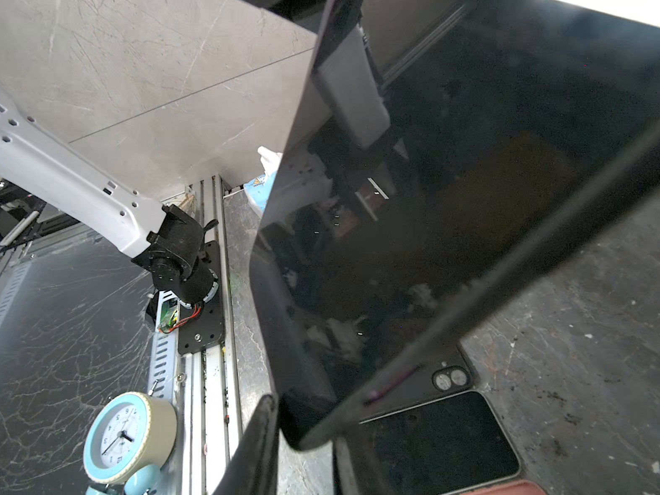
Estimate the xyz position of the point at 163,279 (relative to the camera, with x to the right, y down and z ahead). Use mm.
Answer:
(-224, 40, 359)

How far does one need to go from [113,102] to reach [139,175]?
0.148 meters

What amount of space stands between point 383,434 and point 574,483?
0.544 ft

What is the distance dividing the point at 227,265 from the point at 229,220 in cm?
10.6

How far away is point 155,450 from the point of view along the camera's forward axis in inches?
11.76

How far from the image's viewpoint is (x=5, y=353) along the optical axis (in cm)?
44.9

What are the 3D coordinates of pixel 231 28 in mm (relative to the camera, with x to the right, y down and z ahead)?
(-181, -370, 497)

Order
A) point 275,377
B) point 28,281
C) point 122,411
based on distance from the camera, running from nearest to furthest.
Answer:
point 275,377
point 122,411
point 28,281

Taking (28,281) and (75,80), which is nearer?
(75,80)

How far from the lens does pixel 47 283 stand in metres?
0.539

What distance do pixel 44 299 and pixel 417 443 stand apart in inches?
27.44

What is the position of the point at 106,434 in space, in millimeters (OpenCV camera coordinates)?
(-258, 201, 303)

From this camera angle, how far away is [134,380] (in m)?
0.386

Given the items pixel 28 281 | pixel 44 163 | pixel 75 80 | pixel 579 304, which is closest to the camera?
pixel 44 163

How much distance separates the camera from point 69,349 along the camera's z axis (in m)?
0.433

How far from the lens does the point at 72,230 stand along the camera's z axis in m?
0.634

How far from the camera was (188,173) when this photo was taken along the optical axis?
641 mm

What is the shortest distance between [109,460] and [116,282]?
0.320 metres

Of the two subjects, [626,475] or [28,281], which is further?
[28,281]

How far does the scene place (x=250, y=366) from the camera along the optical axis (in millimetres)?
375

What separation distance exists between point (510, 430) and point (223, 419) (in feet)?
1.041

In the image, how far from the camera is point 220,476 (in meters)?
0.305

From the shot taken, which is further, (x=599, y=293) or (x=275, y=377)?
(x=599, y=293)
